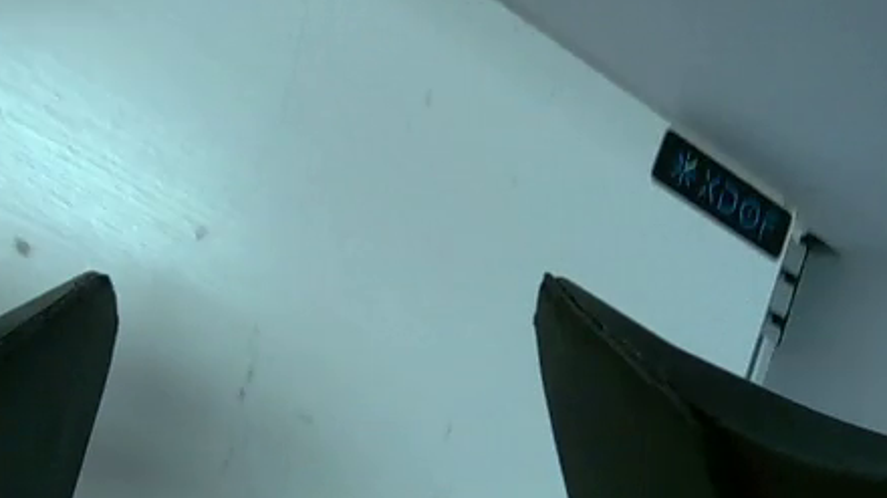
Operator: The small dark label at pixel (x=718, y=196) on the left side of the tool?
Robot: no
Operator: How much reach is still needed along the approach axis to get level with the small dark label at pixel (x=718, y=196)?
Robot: The small dark label at pixel (x=718, y=196): 22.3 cm.
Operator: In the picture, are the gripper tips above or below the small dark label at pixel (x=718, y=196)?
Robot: The gripper tips appear below the small dark label at pixel (x=718, y=196) in the picture.
